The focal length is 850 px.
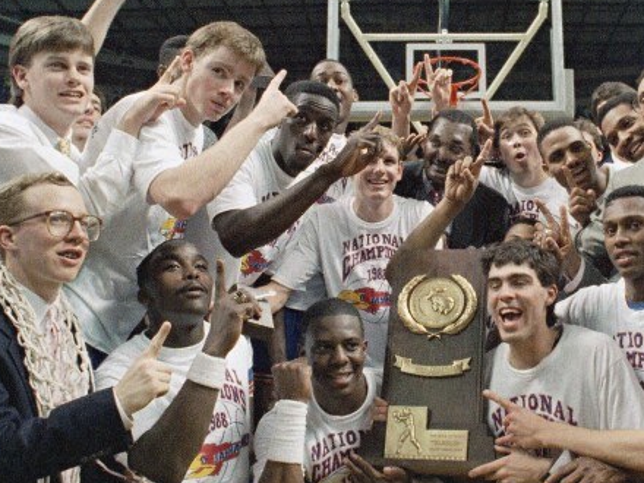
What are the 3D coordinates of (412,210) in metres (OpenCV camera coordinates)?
(0.46, -0.16, 4.28)

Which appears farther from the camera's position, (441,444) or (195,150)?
(195,150)

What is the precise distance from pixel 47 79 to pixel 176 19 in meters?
15.2

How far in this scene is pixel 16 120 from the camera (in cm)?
320

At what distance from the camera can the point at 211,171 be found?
3.19 m

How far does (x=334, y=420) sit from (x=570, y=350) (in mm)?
980

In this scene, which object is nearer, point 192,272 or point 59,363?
point 59,363

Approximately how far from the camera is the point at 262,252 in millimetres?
4329

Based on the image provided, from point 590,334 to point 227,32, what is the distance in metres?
1.95

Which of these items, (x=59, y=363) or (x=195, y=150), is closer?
(x=59, y=363)

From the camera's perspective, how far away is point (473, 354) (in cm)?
336

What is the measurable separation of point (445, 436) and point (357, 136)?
1.30 metres

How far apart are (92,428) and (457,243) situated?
8.07ft

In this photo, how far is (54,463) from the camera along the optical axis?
240 centimetres

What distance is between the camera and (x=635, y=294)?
3343 mm

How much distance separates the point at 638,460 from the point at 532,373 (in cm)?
59

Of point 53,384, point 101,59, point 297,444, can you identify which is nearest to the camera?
point 53,384

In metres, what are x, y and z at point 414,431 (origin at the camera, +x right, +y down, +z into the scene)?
(0.36, 0.72, 3.21)

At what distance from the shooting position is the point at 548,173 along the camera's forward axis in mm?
4488

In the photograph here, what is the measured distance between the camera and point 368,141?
3.57m

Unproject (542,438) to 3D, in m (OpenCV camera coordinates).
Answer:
(0.77, 0.69, 2.91)

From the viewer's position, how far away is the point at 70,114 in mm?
3367

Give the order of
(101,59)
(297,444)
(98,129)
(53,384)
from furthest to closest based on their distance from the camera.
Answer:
(101,59) > (98,129) > (297,444) > (53,384)
